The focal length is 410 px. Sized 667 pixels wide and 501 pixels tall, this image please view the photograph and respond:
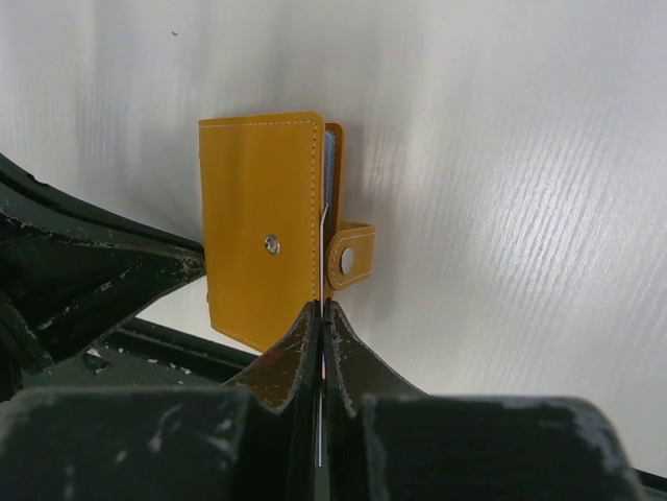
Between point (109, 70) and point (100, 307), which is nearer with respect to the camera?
point (100, 307)

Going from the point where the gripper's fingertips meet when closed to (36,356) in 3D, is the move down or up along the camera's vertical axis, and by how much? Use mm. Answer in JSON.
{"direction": "down", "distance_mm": 21}

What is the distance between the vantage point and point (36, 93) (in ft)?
0.730

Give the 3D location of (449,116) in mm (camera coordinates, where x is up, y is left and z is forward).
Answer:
(58, -49, 172)

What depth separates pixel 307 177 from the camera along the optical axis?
15.0 cm

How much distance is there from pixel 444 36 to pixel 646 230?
0.113 metres

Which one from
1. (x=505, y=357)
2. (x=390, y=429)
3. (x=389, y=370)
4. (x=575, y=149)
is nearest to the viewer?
(x=390, y=429)

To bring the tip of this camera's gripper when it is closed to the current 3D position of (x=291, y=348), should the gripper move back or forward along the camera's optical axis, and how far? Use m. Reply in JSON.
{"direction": "back", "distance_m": 0.051}

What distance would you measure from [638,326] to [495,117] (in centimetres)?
10.8

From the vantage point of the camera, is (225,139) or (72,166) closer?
(225,139)

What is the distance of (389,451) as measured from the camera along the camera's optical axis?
31 mm

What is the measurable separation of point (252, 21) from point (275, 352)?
15.7 cm

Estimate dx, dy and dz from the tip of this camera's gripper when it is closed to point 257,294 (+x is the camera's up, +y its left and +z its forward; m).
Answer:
(0.002, 0.029, 0.030)

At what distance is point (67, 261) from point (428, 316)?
0.516 ft

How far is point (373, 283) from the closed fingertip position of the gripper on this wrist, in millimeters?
55

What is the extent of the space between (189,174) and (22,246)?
0.084m

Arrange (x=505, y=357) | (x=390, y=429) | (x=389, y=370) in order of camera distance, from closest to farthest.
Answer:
(x=390, y=429) < (x=389, y=370) < (x=505, y=357)

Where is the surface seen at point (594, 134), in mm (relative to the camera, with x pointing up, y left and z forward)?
(47, -103, 160)

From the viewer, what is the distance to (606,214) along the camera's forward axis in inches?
6.51

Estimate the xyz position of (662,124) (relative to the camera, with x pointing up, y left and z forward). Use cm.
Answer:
(4.9, -12.5, 15.3)

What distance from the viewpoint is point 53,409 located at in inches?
1.28

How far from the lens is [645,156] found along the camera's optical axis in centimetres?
15.7

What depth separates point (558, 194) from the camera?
0.552 feet

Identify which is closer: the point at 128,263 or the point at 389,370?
the point at 389,370

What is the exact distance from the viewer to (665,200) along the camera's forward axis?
0.159m

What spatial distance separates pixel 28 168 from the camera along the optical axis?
236 mm

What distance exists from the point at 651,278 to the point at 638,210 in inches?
1.15
